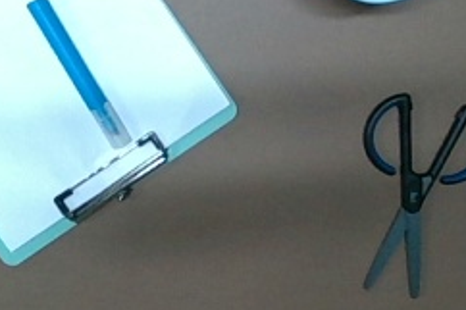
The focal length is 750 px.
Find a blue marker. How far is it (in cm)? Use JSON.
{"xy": [51, 25], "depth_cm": 54.9}
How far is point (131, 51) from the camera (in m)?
0.566
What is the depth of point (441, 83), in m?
0.570
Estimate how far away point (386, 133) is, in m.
0.575
